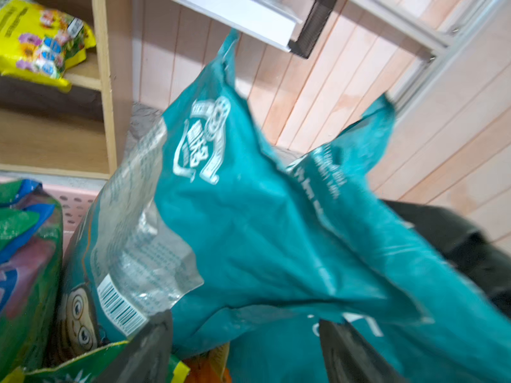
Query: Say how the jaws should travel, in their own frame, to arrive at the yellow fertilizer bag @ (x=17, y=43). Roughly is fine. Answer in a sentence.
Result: You'd move 223 mm left, 118 mm up and 187 mm forward.
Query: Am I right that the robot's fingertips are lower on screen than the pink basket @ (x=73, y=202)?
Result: Yes.
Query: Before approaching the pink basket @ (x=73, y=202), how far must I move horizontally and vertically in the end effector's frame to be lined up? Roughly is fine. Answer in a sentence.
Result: The in-plane displacement from the gripper axis to the pink basket @ (x=73, y=202) amounts to 219 mm left and 42 mm down.
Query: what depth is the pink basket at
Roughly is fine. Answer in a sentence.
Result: The camera is 273 mm from the pink basket.
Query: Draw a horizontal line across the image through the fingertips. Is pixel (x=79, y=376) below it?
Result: Yes.
